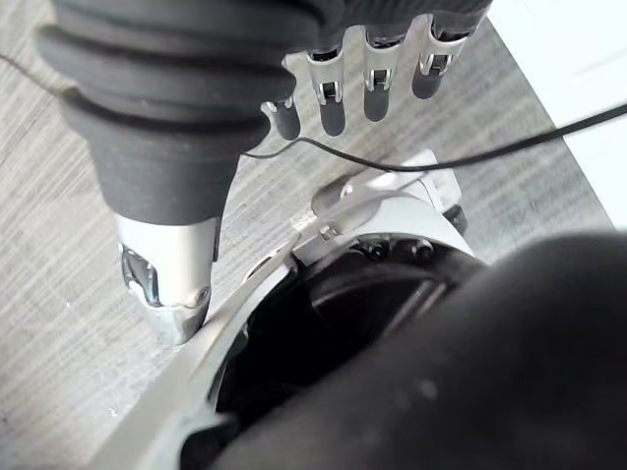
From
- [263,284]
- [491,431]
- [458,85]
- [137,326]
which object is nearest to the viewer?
[491,431]

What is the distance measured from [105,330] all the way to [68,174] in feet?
1.432

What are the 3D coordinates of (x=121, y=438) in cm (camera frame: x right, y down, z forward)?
(-4.4, 4.7, 6.5)

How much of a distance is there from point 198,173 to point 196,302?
8.4cm

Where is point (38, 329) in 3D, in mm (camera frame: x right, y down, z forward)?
(-821, 284, 843)

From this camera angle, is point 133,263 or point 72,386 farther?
point 72,386

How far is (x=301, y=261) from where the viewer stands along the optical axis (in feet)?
0.613

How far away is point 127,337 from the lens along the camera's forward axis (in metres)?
0.818

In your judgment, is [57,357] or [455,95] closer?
[455,95]

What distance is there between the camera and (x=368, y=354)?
0.198 ft

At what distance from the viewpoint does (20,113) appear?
0.701 m

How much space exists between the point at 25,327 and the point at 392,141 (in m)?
1.159

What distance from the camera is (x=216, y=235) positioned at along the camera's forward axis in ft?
0.422

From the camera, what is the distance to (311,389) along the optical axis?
59mm

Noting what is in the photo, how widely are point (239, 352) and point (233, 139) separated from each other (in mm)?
109

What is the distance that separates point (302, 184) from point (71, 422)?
3.646ft

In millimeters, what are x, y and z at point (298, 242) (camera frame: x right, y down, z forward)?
(-9, 5, 185)

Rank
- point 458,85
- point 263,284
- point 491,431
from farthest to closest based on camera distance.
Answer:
point 458,85
point 263,284
point 491,431

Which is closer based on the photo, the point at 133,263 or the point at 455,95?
the point at 133,263

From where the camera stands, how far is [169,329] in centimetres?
13.9

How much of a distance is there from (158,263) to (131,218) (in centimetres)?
3.0

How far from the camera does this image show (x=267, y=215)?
711 millimetres

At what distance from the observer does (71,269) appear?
78.1 centimetres
